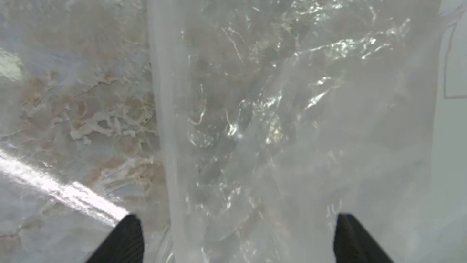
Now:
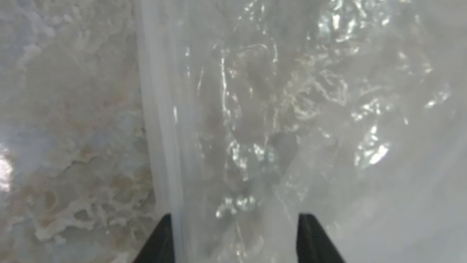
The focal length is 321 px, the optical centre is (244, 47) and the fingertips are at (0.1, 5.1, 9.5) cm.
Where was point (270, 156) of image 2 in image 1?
[245, 94]
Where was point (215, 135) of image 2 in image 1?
[203, 75]
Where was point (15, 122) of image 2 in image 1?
[61, 47]
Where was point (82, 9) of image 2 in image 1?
out of view
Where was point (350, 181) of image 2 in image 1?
[307, 118]
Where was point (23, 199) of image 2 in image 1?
[63, 105]
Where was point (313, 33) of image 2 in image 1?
[282, 0]
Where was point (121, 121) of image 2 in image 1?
[134, 55]
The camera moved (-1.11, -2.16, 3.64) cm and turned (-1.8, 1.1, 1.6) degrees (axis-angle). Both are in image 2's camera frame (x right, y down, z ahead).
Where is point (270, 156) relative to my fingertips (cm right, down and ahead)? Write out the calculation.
Match in image 1: (245, 94)
Lens distortion: small
With the camera's turn undone = (245, 94) rotated by (1.8, -1.1, -1.6) degrees = (240, 84)
Parallax in y = 84 - 156 = -72 px
Pixels from centre = 84 - 47 = 37 px
Depth = (focal length × move down - pixels from centre × move ahead) / parallax = (321 × (-2.16) - 37 × 3.64) / (-72) = (-693.36 - 134.68) / (-72) = -828.04 / (-72) = 11.5 cm
Right of the camera ≈ 0.9 cm
Down from the camera ≈ 3.6 cm
From the fingertips = (right, down, depth) - fingertips = (0.9, 3.6, 11.5) - (0.1, 5.1, 9.5) = (0.8, -1.5, 2.0) cm
Is that point where the fingertips would close? no
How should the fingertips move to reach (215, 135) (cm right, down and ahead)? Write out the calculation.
Match in image 1: (203, 75)
Lens distortion: small
With the camera's turn undone = (203, 75) rotated by (1.8, -1.1, -1.6) degrees = (197, 66)
Parallax in y = 66 - 135 = -69 px
Pixels from centre = 66 - 47 = 19 px
Depth = (focal length × move down - pixels from centre × move ahead) / parallax = (321 × (-2.16) - 19 × 3.64) / (-69) = (-693.36 - 69.16) / (-69) = -762.52 / (-69) = 11.1 cm
Right of the camera ≈ -1.0 cm
Down from the camera ≈ 2.8 cm
From the fingertips = (right, down, depth) - fingertips = (-1.0, 2.8, 11.1) - (0.1, 5.1, 9.5) = (-1.1, -2.3, 1.6) cm
Is that point where the fingertips would close? no
